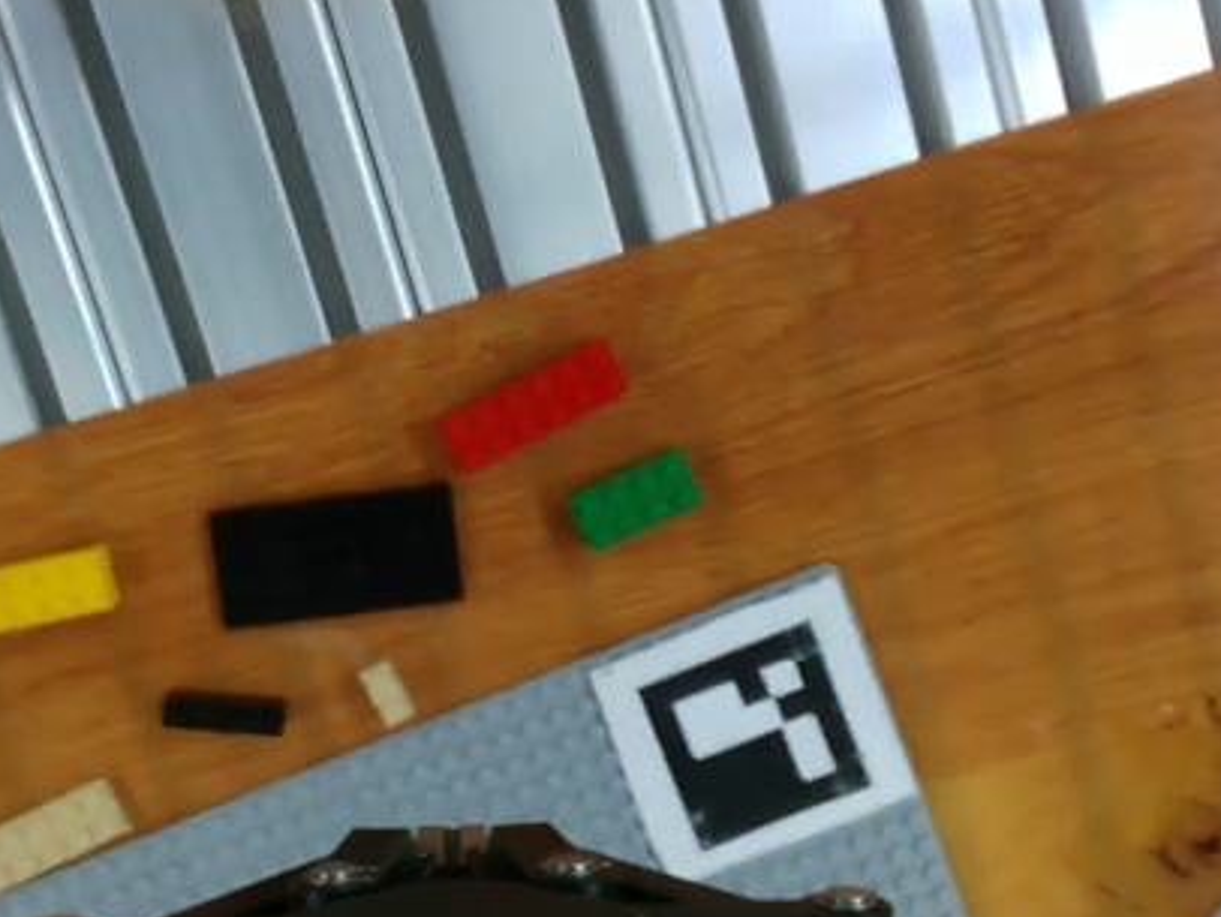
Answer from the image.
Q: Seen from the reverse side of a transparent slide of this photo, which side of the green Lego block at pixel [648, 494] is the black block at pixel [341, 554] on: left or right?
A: right
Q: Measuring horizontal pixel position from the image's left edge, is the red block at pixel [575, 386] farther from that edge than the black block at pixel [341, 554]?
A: yes
